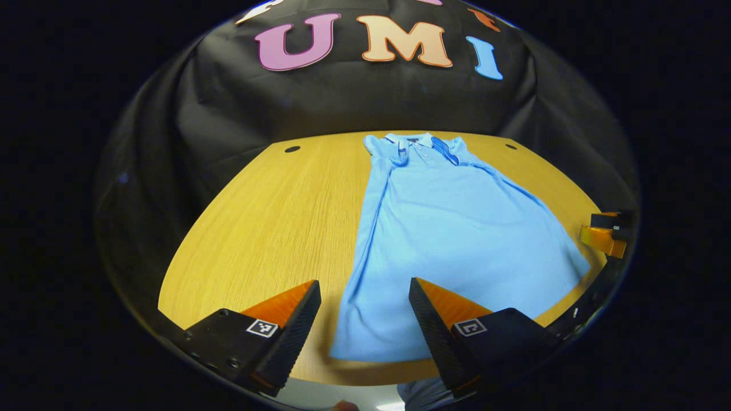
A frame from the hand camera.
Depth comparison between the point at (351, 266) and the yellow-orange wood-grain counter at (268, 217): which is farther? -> The yellow-orange wood-grain counter at (268, 217)
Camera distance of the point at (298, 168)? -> 16.2 inches
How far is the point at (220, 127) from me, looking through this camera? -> 18.7 inches
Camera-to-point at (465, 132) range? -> 24.0 inches
